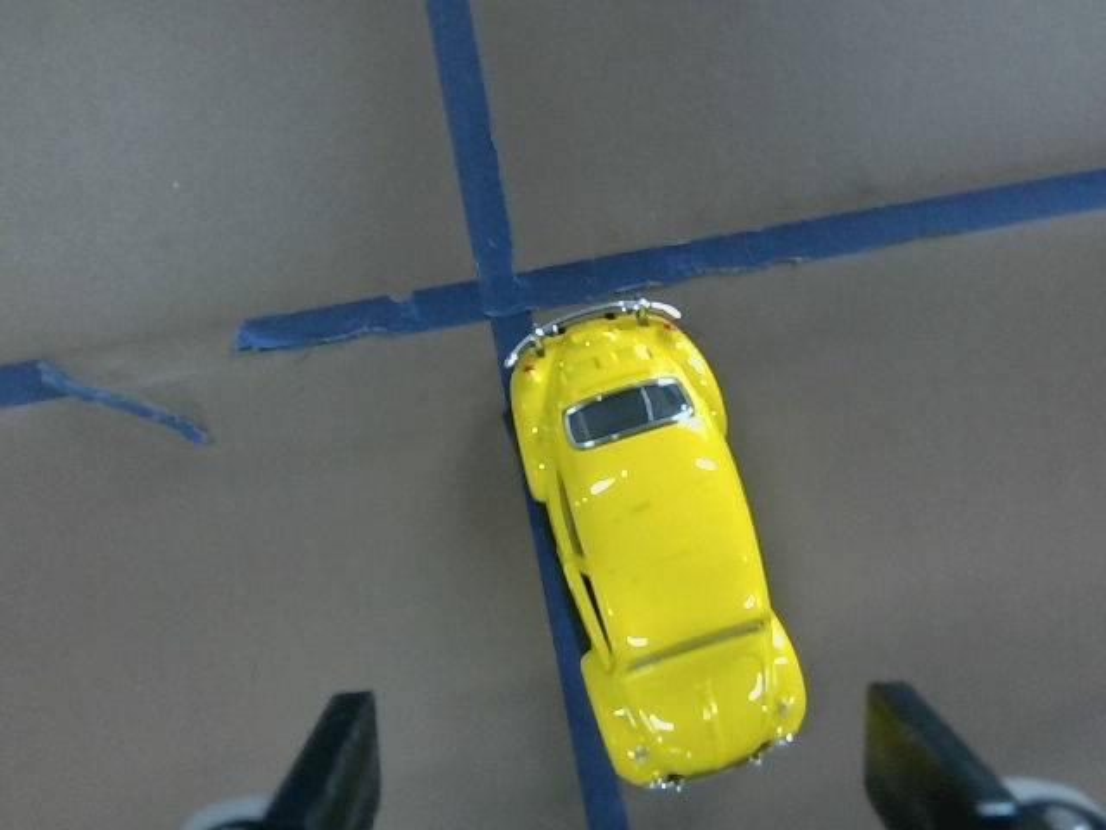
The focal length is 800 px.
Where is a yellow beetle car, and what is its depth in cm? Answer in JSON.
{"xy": [693, 675], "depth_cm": 16.7}
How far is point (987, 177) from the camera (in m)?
0.20
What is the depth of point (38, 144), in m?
0.19
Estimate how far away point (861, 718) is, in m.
0.20
